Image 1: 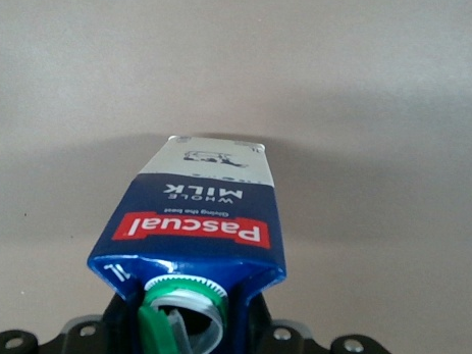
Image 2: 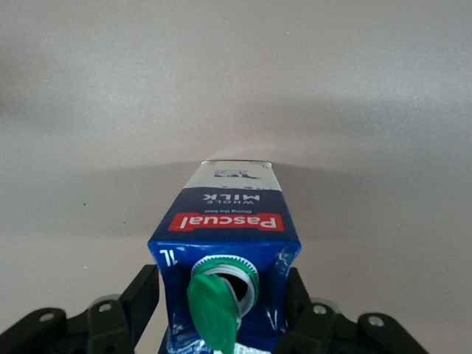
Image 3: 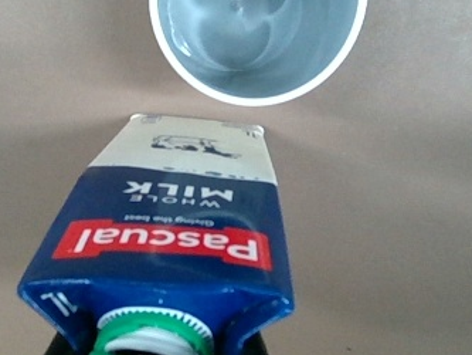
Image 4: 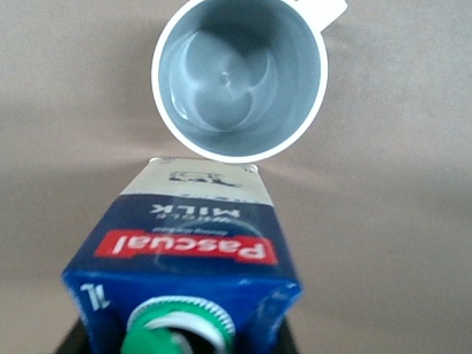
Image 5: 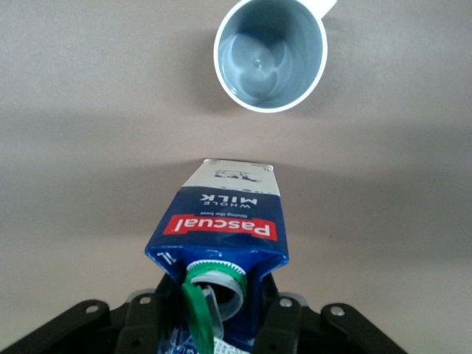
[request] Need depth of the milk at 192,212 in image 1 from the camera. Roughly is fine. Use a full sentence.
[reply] The distance between the lens and the milk at 192,212 in image 1 is 161 mm.
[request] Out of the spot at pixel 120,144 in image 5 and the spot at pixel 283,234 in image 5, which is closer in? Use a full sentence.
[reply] For the spot at pixel 120,144 in image 5 versus the spot at pixel 283,234 in image 5, closer to the camera is the spot at pixel 283,234 in image 5.
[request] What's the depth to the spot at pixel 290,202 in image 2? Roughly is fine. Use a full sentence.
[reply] Seen from the camera, the spot at pixel 290,202 in image 2 lies at a depth of 324 mm.
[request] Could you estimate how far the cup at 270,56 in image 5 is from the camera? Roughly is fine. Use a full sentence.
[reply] The z-distance from the camera to the cup at 270,56 in image 5 is 289 mm.
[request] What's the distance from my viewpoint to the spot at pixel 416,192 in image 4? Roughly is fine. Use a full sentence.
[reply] From the lens, the spot at pixel 416,192 in image 4 is about 325 mm away.
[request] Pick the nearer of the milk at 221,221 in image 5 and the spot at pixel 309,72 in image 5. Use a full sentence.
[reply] Comparing how far the milk at 221,221 in image 5 and the spot at pixel 309,72 in image 5 are from the camera, the nearer is the milk at 221,221 in image 5.
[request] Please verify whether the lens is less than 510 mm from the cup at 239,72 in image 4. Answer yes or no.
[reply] yes
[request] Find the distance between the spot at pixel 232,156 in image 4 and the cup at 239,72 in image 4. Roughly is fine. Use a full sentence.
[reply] Measured in 3D, the distance from the spot at pixel 232,156 in image 4 to the cup at 239,72 in image 4 is 104 mm.
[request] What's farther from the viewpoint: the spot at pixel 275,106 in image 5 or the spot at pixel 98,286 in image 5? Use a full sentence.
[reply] Ranking the spot at pixel 275,106 in image 5 and the spot at pixel 98,286 in image 5 by depth, the farther comes out as the spot at pixel 98,286 in image 5.
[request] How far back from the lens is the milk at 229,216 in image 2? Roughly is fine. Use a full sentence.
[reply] The distance between the lens and the milk at 229,216 in image 2 is 152 mm.
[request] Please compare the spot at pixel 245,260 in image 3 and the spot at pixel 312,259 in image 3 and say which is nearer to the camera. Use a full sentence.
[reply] Of the spot at pixel 312,259 in image 3 and the spot at pixel 245,260 in image 3, the one nearer the lens is the spot at pixel 245,260 in image 3.
